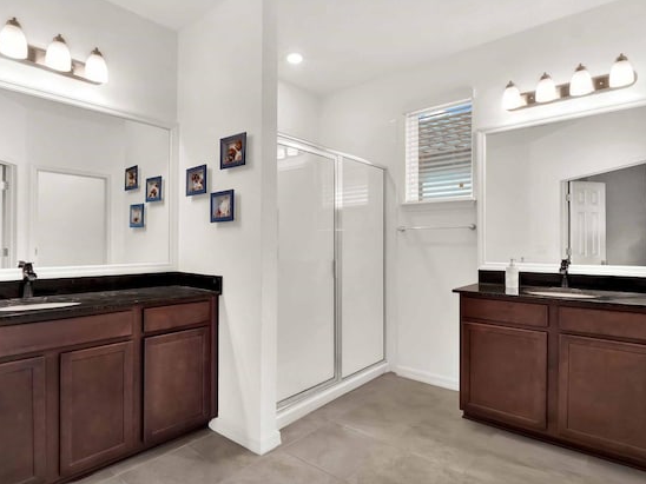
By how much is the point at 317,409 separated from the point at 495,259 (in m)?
1.75

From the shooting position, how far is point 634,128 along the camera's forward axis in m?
2.53

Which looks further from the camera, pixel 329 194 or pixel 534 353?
pixel 329 194

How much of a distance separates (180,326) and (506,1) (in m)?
2.93

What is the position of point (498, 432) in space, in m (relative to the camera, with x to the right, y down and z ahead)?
(1.12, 1.22, 2.55)

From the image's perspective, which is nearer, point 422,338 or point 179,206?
point 179,206

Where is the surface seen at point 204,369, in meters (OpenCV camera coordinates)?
(-0.76, 0.81, 2.51)

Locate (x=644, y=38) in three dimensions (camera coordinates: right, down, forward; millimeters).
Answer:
(2013, -1279, 2498)

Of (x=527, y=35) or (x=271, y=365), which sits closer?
(x=271, y=365)

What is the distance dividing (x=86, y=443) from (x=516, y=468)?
7.40 feet

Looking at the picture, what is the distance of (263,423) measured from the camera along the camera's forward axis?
230cm

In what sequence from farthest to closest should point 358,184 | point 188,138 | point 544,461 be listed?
1. point 358,184
2. point 188,138
3. point 544,461

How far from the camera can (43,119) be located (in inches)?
90.0

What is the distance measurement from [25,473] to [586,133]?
372cm

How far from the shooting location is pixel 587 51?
8.83ft

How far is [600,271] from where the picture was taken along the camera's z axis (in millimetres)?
2613

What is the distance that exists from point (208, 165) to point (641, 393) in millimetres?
2814

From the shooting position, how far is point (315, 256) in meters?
2.96

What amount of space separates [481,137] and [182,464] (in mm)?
3026

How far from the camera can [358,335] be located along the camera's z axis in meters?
3.40

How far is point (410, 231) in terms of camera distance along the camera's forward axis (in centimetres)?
354

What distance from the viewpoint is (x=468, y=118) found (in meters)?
3.22

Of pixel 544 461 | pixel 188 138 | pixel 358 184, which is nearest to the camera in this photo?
pixel 544 461
